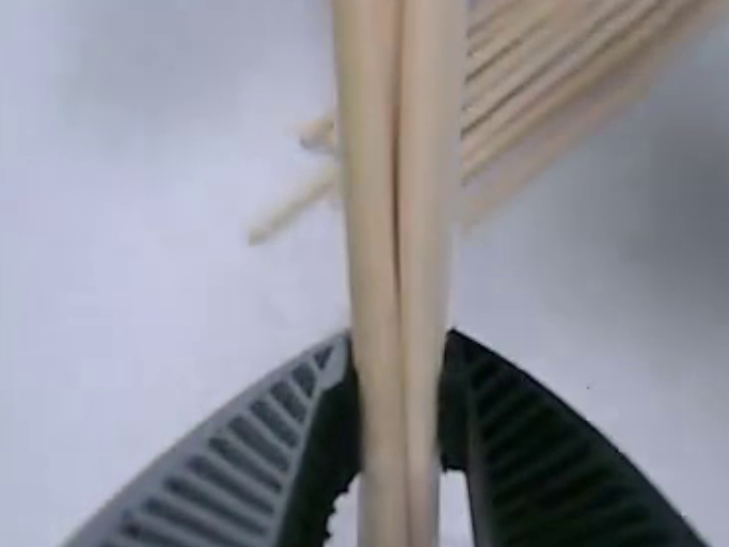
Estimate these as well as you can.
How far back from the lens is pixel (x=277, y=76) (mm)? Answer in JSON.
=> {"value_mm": 293}
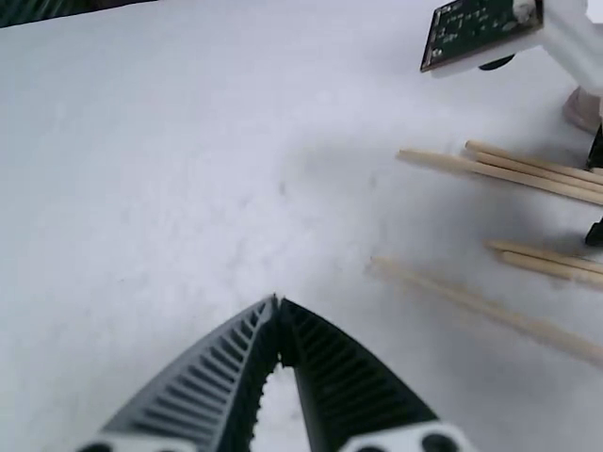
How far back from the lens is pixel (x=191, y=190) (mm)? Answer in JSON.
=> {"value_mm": 233}
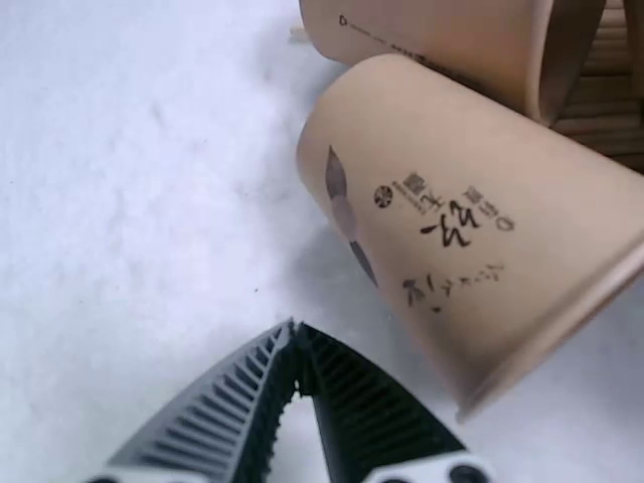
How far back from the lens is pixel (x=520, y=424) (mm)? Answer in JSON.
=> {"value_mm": 131}
